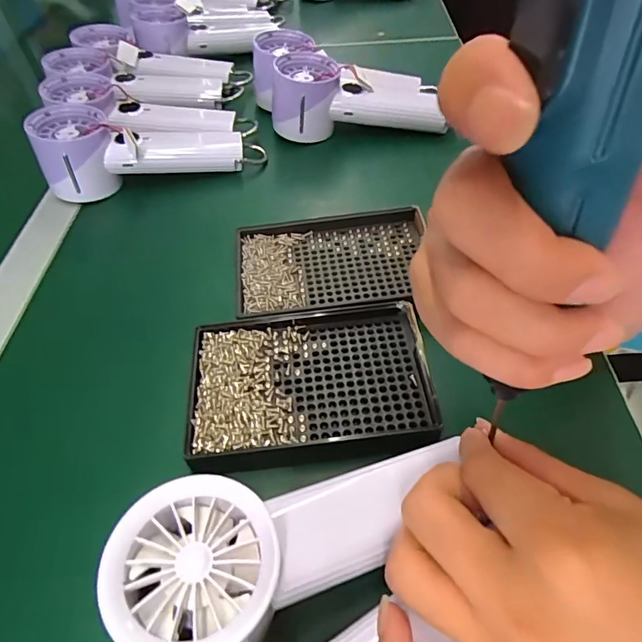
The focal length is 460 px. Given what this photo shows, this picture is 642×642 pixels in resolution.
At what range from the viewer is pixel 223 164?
43.0 cm

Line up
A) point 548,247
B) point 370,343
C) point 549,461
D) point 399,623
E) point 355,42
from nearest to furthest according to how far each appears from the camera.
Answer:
point 548,247, point 399,623, point 549,461, point 370,343, point 355,42

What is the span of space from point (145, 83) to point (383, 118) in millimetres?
262

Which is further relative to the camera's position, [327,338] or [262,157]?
[262,157]

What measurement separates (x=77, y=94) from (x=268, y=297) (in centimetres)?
32.3

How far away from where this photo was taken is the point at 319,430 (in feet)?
0.829

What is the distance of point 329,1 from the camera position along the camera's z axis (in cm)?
72.2

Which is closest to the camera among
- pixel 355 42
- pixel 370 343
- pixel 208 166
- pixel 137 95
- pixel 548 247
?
pixel 548 247

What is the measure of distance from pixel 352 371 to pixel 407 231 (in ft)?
0.441

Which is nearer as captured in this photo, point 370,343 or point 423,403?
point 423,403

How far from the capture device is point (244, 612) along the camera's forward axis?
16.0 cm

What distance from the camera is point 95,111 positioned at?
415 millimetres

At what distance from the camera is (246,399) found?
0.862 feet

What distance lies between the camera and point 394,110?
44.5cm

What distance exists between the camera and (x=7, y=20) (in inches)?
38.61

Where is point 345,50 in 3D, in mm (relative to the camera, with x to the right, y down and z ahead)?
(33, -363, 613)

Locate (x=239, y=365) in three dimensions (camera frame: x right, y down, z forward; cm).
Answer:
(-5.0, 2.7, 27.8)

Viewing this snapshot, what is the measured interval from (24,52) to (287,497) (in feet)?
3.813

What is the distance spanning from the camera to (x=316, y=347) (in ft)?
0.939

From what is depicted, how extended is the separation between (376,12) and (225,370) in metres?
0.681

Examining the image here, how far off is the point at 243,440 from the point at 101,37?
537 mm

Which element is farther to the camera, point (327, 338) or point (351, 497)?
point (327, 338)

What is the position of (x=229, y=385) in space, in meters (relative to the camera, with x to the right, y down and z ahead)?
(-0.054, 0.038, 0.269)
